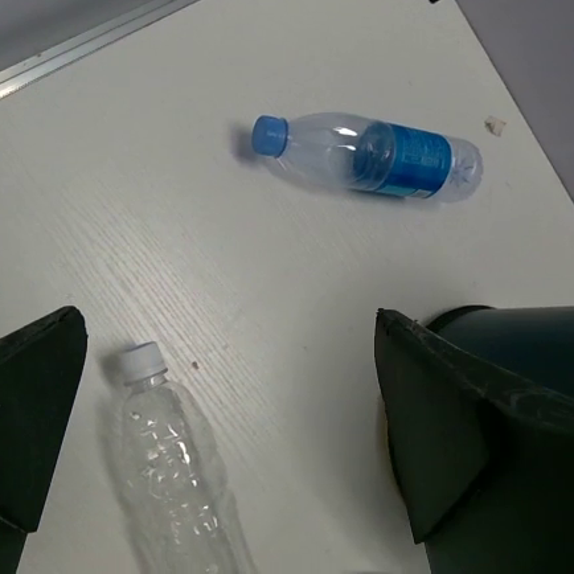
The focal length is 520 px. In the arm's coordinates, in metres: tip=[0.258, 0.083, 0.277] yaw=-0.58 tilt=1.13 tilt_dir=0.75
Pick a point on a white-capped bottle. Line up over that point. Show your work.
White-capped bottle: at (171, 456)
Where the gripper would land: (83, 343)
Error right in the image ~ 0.070 m
Error up in the image ~ -0.085 m
Image right, in the arm's axes = (cos(yaw), sin(yaw)) = (cos(-0.58), sin(-0.58)) = (0.836, -0.548)
Image up, in the arm's axes = (-sin(yaw), cos(yaw)) = (0.548, 0.836)
Move = error right * image right + error up * image up = 0.070 * (0.836, -0.548) + (-0.085) * (0.548, 0.836) = (0.012, -0.109) m
Target = tip + move = (0.258, 0.083) + (0.012, -0.109) = (0.270, -0.026) m
Distance to move = sqrt(0.012**2 + (-0.109)**2) = 0.110 m
Lined up before the move (within 0.02 m)? 0.110 >= 0.02, so no
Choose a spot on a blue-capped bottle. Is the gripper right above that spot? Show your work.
Blue-capped bottle: at (369, 158)
Where the gripper would land: (83, 343)
Error right in the image ~ 0.217 m
Error up in the image ~ 0.160 m
Image right, in the arm's axes = (cos(yaw), sin(yaw)) = (cos(-0.58), sin(-0.58)) = (0.836, -0.548)
Image up, in the arm's axes = (-sin(yaw), cos(yaw)) = (0.548, 0.836)
Move = error right * image right + error up * image up = 0.217 * (0.836, -0.548) + 0.160 * (0.548, 0.836) = (0.269, 0.015) m
Target = tip + move = (0.258, 0.083) + (0.269, 0.015) = (0.527, 0.098) m
Distance to move = sqrt(0.269**2 + 0.015**2) = 0.269 m
Lined up (within 0.02 m)? 0.269 >= 0.02, so no
